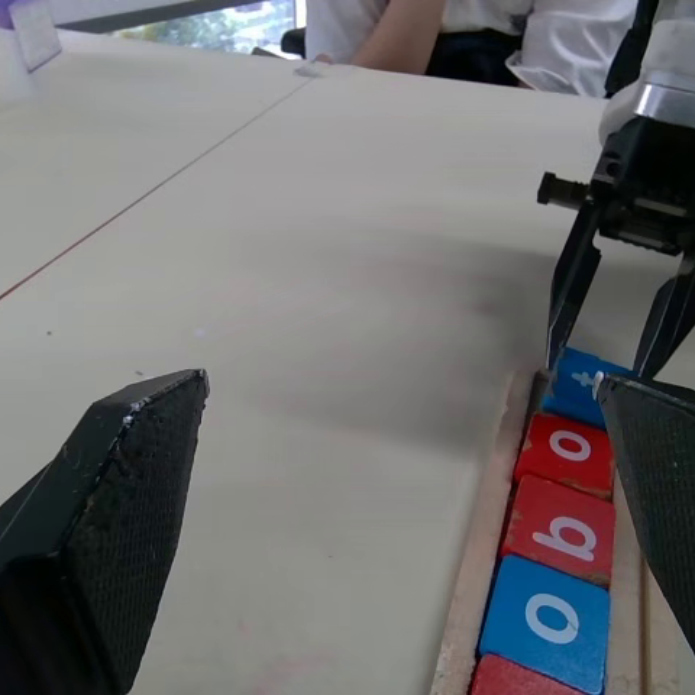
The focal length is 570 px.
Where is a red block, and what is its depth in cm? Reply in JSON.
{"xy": [561, 527], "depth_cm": 17.9}
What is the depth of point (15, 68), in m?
0.476
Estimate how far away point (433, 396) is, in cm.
23.4
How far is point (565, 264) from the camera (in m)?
0.226
